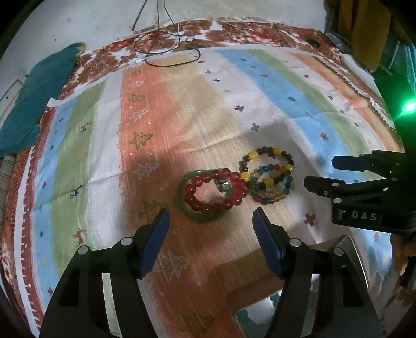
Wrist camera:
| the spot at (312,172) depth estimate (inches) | 8.6 |
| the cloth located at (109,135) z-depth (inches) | 10.0 |
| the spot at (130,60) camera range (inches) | 16.7 |
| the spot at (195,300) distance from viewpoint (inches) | 5.4 |
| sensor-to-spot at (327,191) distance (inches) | 4.6 |
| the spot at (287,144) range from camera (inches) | 9.6 |
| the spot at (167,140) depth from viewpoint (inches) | 9.8 |
